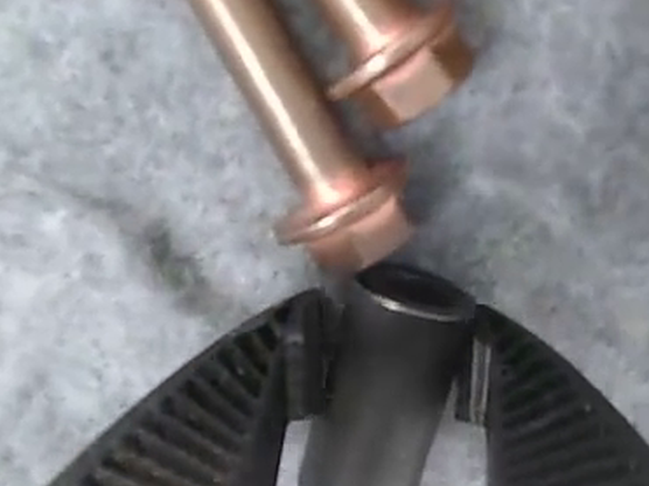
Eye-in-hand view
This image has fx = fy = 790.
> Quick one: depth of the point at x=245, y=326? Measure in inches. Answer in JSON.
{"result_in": 4.8}
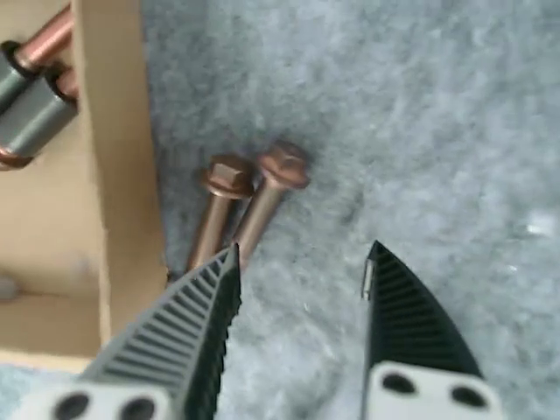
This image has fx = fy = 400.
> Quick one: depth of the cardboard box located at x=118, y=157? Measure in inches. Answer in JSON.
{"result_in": 5.6}
